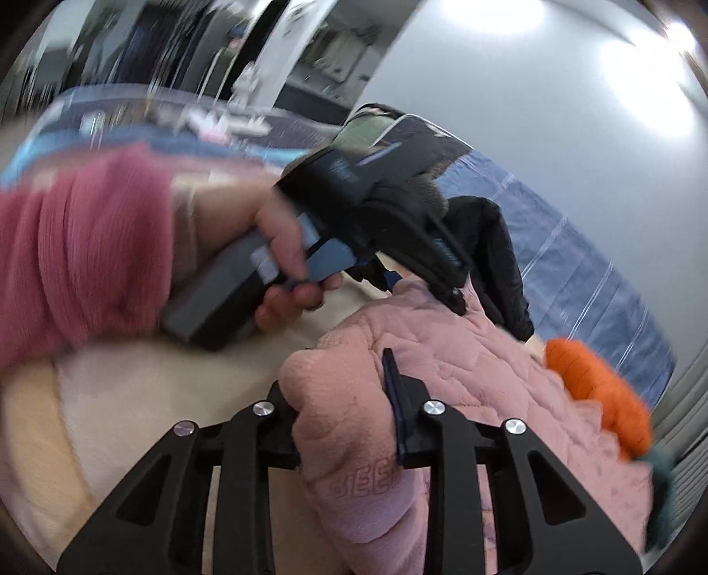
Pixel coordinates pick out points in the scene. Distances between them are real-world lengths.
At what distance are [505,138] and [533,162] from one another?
19.1cm

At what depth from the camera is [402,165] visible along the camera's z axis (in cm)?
16.0

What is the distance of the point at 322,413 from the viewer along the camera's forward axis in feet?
0.255

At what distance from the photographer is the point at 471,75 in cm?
107.4

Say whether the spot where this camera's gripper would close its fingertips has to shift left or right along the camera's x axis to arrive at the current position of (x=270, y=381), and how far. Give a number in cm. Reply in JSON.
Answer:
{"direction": "left", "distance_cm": 5.2}

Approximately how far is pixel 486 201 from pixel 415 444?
36.3 centimetres

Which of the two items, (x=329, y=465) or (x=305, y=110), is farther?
(x=305, y=110)

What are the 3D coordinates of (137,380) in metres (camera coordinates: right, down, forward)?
(-0.120, 0.051, 0.111)

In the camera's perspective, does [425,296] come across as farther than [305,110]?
No

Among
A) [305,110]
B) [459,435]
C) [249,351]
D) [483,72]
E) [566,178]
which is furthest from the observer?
[305,110]

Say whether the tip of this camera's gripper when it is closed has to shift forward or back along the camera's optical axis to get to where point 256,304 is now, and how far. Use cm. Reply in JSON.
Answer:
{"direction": "forward", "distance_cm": 2.1}

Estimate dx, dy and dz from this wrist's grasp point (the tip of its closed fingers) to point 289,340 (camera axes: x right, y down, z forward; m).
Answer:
(-0.046, 0.001, 0.065)

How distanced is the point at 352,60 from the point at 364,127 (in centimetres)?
276.3

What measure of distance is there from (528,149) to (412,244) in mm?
1349

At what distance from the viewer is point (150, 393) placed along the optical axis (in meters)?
0.111

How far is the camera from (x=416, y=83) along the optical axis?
1.277 meters

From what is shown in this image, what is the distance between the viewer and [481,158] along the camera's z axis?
105.1cm

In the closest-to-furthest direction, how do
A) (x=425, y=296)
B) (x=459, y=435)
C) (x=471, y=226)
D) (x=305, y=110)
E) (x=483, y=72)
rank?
1. (x=459, y=435)
2. (x=425, y=296)
3. (x=471, y=226)
4. (x=483, y=72)
5. (x=305, y=110)

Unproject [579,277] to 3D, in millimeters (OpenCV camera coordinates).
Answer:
(931, -44, 814)

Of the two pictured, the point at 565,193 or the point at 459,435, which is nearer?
the point at 459,435

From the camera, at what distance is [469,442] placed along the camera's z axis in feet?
0.203

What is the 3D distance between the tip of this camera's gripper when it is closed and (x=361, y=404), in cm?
4.6

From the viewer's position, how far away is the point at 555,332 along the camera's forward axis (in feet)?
2.527

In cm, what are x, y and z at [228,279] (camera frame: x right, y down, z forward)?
(-6.7, -0.5, 13.8)

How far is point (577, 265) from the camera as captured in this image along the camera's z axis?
0.829 m

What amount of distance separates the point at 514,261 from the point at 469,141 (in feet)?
3.670

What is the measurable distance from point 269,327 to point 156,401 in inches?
3.25
